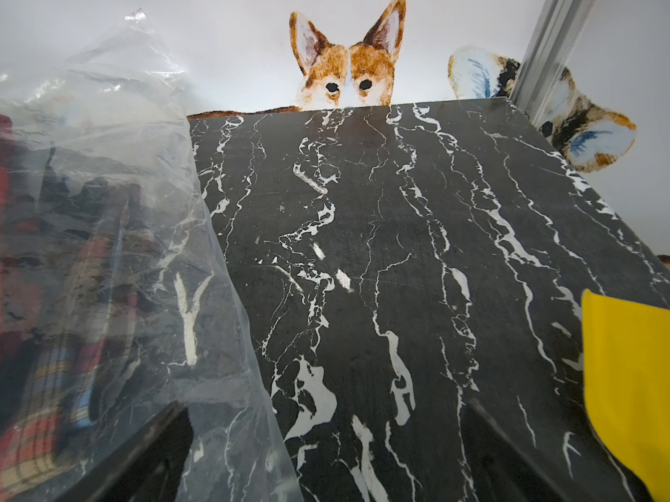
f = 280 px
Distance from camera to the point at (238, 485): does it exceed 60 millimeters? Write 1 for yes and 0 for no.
1

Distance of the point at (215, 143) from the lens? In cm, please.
About 34.4 centimeters.

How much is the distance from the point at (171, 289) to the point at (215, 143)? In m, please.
About 0.203 meters.

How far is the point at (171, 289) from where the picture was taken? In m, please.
About 0.211 meters.

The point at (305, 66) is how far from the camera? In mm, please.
About 387 millimeters.

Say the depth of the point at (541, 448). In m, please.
About 0.145 meters.

